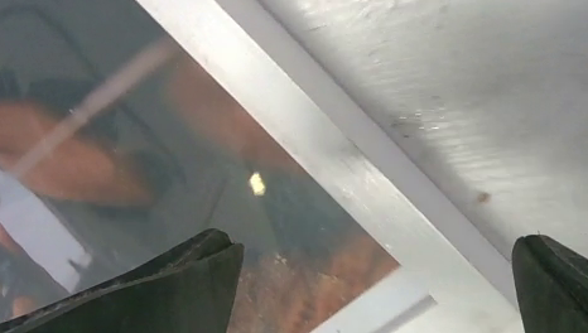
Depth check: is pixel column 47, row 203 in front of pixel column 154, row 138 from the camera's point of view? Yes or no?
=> no
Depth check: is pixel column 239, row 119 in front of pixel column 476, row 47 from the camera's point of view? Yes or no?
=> no
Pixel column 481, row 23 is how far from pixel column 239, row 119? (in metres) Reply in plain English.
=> Best guess: 0.090 metres.
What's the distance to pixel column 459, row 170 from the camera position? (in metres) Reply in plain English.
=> Maybe 0.176 metres.
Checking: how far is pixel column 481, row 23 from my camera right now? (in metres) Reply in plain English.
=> Pixel column 481, row 23 sits about 0.154 metres away.
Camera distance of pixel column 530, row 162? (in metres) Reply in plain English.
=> About 0.164 metres.
